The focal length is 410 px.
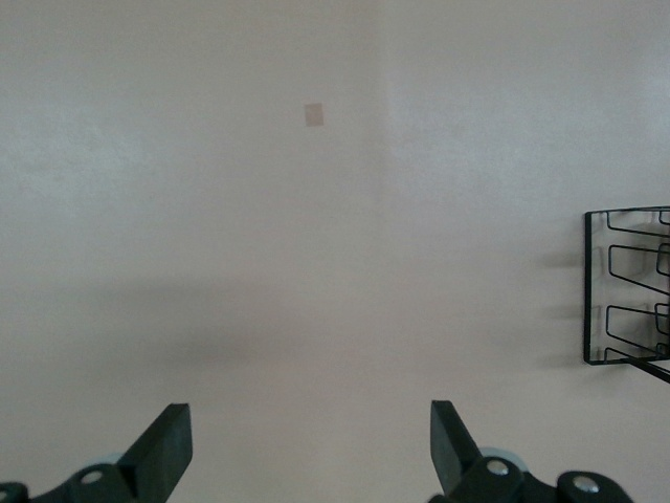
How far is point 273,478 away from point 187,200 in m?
0.431

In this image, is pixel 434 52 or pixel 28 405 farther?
pixel 28 405

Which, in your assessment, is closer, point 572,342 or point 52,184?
point 52,184

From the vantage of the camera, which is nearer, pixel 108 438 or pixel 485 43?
pixel 485 43

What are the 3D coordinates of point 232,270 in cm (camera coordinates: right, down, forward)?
(-14.8, 2.1, 57.2)

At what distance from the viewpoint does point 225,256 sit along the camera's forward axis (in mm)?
569

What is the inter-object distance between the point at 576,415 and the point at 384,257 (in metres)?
0.382

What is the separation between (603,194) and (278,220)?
458 mm

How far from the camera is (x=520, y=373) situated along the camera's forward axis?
1.964ft

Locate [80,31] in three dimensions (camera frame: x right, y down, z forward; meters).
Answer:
(-0.339, -0.294, 0.529)

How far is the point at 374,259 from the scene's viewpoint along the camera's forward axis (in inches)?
22.57

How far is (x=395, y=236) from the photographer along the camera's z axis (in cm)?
57.0

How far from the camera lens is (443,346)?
591 mm

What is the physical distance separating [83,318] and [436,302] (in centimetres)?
50.6

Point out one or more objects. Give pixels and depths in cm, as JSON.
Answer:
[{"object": "table", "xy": [309, 445], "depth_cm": 60.6}]

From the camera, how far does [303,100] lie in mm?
545

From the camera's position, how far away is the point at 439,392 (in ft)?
1.967

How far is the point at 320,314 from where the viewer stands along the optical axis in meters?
0.582
